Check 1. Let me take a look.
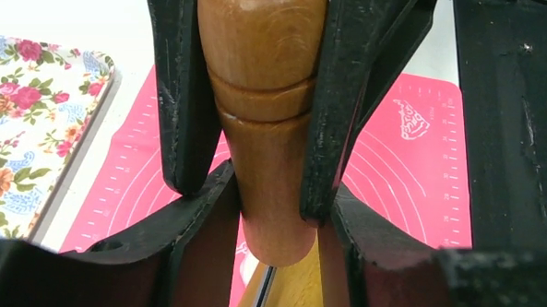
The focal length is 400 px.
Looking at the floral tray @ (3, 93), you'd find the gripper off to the right in this shot.
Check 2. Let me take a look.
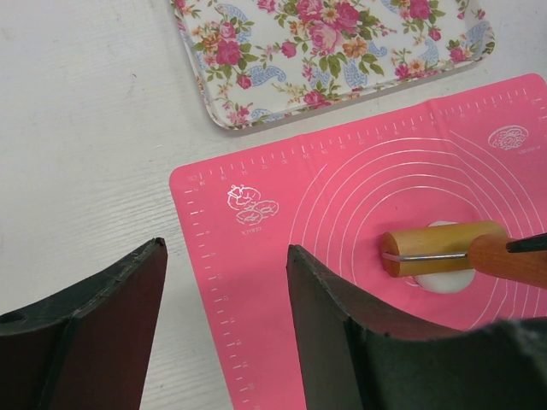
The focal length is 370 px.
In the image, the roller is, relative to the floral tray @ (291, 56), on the right.
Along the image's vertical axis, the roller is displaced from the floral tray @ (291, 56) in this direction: down.
